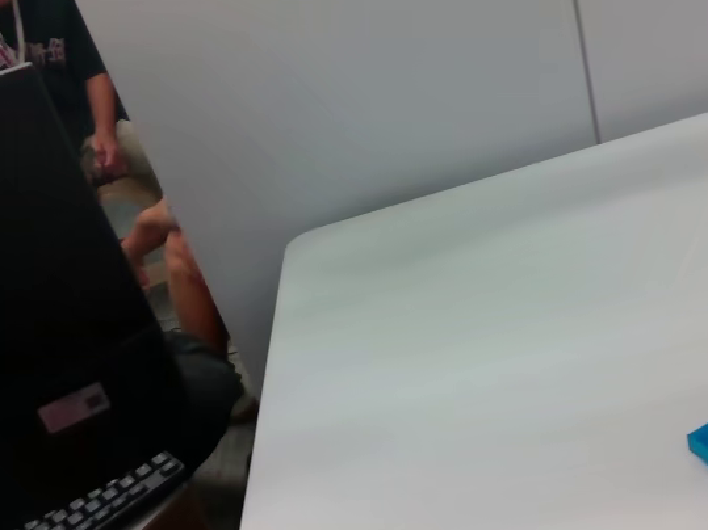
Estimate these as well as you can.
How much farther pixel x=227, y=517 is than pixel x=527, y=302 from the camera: 0.91 metres.
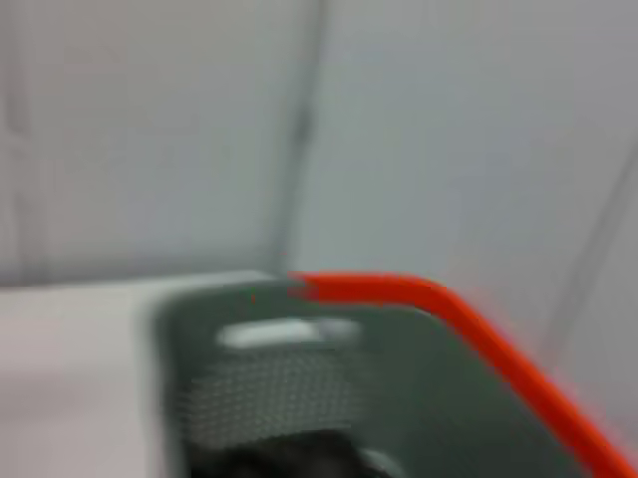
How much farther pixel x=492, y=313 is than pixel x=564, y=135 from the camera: 0.06 metres.
